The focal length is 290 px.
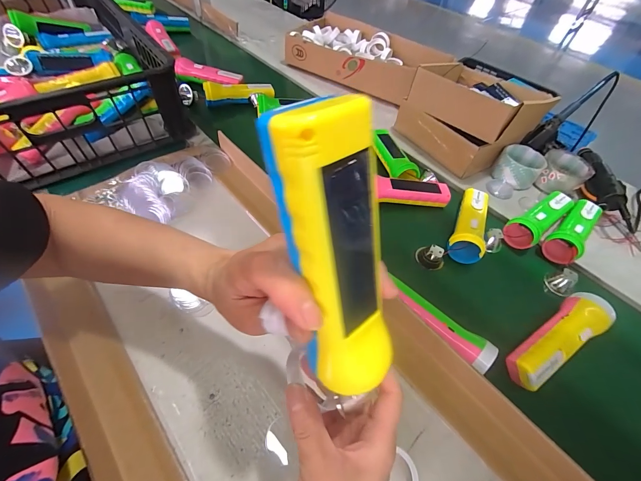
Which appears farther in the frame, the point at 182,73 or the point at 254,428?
the point at 182,73

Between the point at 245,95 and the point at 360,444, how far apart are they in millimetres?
690

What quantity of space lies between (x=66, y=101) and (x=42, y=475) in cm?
47.0

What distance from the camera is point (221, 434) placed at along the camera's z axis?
0.307 metres

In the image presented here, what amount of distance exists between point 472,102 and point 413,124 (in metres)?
0.148

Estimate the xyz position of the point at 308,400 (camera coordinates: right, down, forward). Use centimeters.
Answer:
(-0.8, 11.0, 20.2)

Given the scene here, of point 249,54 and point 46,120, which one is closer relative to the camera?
point 46,120

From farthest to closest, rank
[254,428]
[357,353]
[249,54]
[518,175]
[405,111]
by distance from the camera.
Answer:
1. [249,54]
2. [405,111]
3. [518,175]
4. [254,428]
5. [357,353]

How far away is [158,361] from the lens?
34.3 centimetres

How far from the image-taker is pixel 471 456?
0.306 meters

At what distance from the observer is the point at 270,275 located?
0.448 feet

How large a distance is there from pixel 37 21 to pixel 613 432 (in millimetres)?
1306

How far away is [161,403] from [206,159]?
0.390 meters

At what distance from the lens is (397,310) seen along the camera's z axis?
0.359 metres

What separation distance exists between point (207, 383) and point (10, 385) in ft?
0.555

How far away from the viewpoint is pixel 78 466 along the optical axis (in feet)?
0.852

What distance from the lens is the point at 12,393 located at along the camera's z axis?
7.82 inches

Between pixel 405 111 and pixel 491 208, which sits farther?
pixel 405 111

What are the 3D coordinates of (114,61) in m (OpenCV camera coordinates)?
(-0.444, -0.387, 0.630)

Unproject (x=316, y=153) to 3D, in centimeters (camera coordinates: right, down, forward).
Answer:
(-0.1, -3.0, 9.9)

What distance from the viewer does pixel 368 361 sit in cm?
16.3

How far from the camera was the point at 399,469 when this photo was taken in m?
0.296

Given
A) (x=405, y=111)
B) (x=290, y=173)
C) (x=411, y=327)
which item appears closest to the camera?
(x=290, y=173)
